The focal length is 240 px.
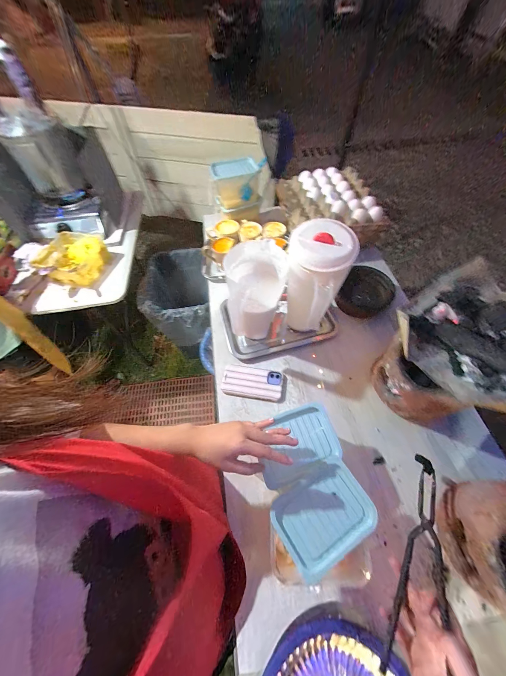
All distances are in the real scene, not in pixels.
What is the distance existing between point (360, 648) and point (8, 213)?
1.49m

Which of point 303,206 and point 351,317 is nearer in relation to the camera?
point 351,317

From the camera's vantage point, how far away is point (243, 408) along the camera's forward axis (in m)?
0.57

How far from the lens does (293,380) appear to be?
614 millimetres

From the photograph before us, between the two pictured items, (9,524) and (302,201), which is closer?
(9,524)

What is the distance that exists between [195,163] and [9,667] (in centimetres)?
164.8

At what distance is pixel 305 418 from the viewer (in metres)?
0.46

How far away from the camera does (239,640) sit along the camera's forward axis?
39.0 cm

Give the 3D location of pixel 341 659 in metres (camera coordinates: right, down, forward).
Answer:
(0.138, 0.500, 0.374)

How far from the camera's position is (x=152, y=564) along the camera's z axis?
0.664ft

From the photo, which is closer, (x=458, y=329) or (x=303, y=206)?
(x=458, y=329)

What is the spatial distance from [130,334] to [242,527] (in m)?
1.30

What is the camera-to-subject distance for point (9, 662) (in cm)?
11.4

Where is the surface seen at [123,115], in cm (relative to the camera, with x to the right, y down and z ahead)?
(-61.7, -106.2, 114.7)

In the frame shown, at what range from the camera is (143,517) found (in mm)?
217

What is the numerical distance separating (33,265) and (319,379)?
1055mm

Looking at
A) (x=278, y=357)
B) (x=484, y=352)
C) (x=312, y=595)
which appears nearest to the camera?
(x=484, y=352)

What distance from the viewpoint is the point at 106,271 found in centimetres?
93.6

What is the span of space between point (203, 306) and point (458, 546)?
3.174 feet

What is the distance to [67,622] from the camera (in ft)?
0.45

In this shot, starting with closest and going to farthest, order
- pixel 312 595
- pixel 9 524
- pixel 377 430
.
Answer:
pixel 9 524, pixel 312 595, pixel 377 430

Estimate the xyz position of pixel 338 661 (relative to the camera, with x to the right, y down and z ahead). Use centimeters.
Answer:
(13.3, 50.2, 37.3)

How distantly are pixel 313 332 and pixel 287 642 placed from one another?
1.931 ft
